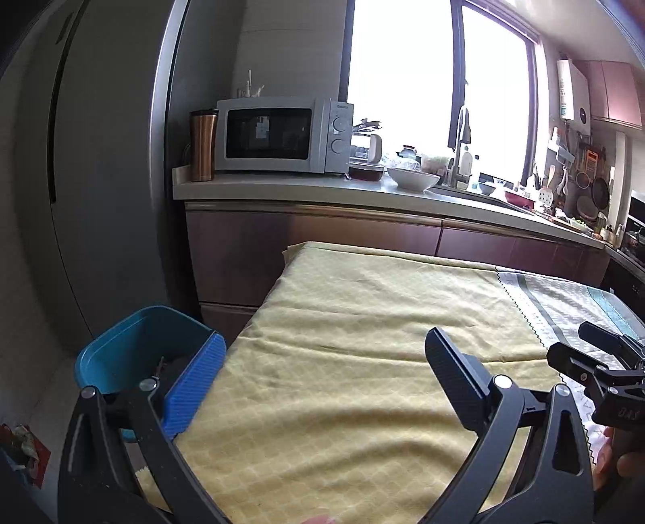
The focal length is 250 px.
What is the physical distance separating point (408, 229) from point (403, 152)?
65.5cm

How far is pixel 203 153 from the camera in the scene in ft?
1.880

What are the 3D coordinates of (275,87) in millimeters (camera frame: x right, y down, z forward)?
(-228, -800, 924)

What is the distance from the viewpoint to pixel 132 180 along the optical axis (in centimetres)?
45.0

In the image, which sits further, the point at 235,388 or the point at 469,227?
the point at 469,227

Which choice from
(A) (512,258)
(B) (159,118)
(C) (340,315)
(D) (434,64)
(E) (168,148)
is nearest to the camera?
(C) (340,315)

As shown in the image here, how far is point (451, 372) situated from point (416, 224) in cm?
62.0

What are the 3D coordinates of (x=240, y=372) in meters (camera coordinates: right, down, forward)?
(-0.073, 0.097, 0.192)

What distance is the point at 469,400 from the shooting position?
0.067 meters

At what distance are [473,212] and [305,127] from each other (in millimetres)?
573

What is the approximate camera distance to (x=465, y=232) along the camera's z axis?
66.9 centimetres

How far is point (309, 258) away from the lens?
0.405 meters

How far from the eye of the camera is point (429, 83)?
3.391 ft

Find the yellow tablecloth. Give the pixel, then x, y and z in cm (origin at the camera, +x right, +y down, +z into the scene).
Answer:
(363, 363), at (3.6, 9.6, 21.7)

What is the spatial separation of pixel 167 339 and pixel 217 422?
261mm

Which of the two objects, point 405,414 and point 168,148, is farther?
point 168,148

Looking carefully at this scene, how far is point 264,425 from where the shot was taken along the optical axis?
14.8 cm

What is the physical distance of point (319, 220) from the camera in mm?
631
